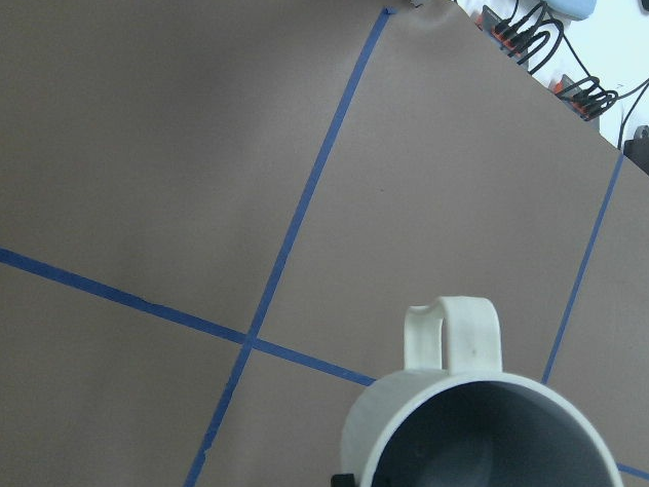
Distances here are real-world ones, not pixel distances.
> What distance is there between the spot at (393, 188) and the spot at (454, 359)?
Around 331 mm
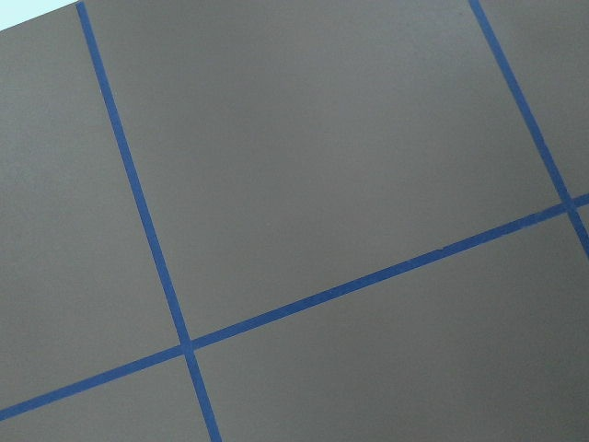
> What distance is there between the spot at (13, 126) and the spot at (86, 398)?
Around 299 mm
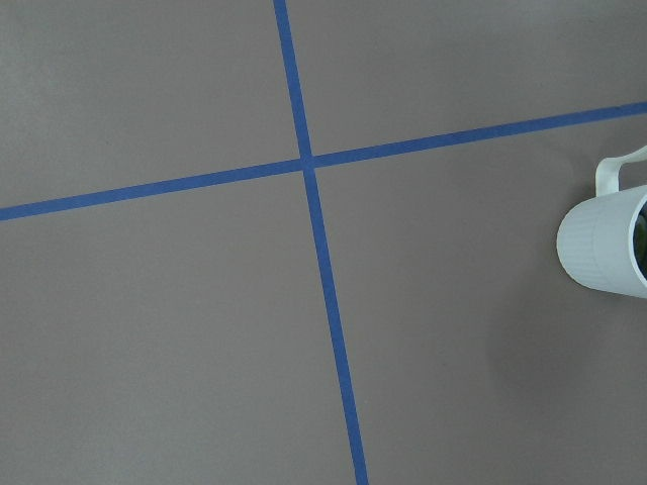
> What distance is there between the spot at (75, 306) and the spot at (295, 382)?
Around 191 mm
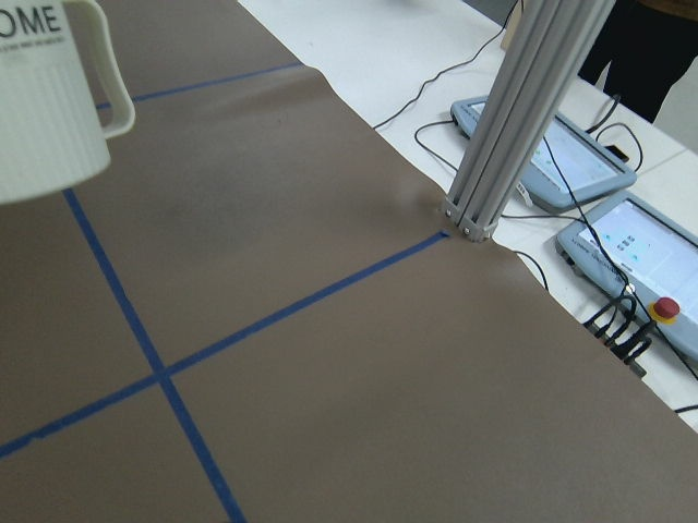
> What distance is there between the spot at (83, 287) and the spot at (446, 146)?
Around 647 mm
